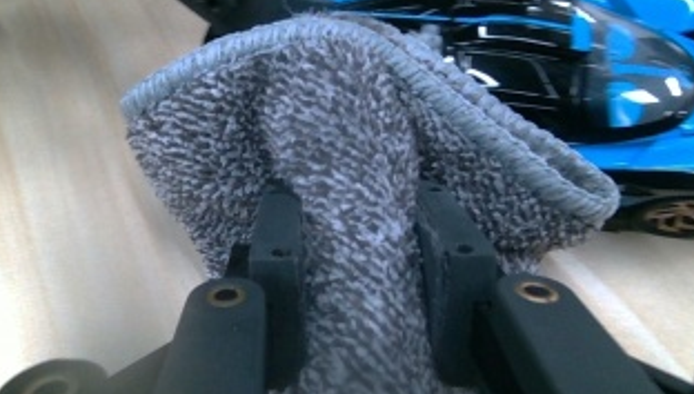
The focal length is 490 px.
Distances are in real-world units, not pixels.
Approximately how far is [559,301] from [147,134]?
0.229 ft

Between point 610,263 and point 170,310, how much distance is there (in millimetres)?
111

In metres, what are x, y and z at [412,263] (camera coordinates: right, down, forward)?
(0.010, 0.010, 0.077)

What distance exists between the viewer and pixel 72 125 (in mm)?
149

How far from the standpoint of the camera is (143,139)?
0.083 metres

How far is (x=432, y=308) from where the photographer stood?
0.244ft

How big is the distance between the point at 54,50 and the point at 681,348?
207 millimetres

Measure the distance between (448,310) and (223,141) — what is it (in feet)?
0.150

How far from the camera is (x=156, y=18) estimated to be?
171 mm

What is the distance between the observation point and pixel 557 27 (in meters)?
0.113

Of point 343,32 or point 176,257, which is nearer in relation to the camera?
point 343,32

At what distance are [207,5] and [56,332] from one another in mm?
90

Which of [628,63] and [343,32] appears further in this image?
[628,63]

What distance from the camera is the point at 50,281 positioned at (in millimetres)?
125

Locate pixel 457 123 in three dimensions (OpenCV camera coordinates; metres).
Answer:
(0.018, -0.012, 0.083)

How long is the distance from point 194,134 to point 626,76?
0.098m

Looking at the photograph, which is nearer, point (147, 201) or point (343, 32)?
point (343, 32)

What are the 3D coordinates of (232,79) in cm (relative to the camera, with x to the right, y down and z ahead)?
(-1.9, -1.9, 7.8)

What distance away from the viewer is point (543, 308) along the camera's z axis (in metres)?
0.066

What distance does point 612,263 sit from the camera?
124 millimetres

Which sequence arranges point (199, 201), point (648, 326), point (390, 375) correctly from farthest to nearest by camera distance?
point (648, 326)
point (199, 201)
point (390, 375)

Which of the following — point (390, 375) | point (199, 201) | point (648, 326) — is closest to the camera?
point (390, 375)

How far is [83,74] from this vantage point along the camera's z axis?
0.524ft
